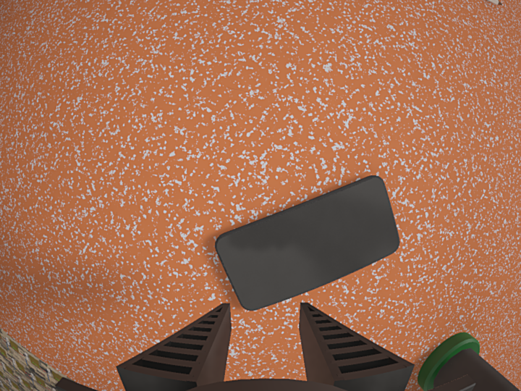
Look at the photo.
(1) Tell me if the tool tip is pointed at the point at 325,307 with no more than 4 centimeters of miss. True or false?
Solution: false
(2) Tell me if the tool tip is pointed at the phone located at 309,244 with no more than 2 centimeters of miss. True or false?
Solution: false
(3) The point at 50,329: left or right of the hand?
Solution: left
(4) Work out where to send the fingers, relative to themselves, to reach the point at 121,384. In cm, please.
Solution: 16.4 centimeters left, then 16.5 centimeters down, then 7.6 centimeters forward
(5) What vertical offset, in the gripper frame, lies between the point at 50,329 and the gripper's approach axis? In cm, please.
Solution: 10.7 centimeters down
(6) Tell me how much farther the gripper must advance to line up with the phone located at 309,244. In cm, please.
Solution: 7.4 centimeters
